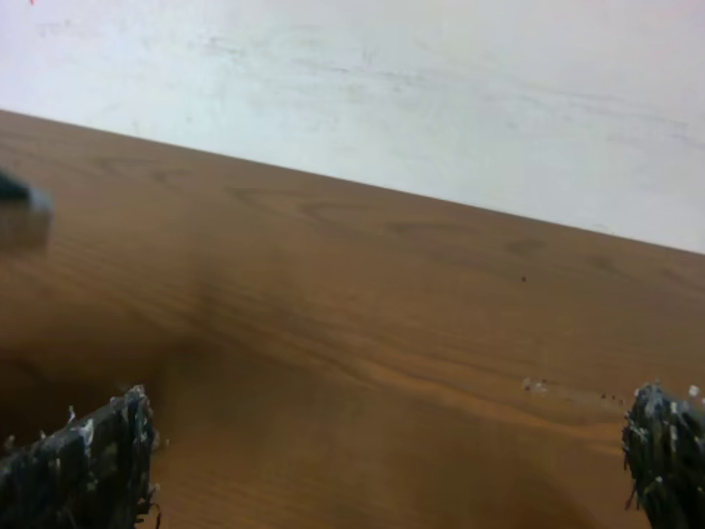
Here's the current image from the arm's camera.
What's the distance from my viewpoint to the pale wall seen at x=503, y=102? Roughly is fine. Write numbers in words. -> fifty-four centimetres
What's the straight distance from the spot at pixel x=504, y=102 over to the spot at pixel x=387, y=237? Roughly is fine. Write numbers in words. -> twenty-one centimetres
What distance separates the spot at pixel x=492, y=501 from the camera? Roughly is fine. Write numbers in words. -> twenty-six centimetres
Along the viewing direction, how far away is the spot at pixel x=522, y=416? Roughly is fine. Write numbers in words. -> thirty-one centimetres
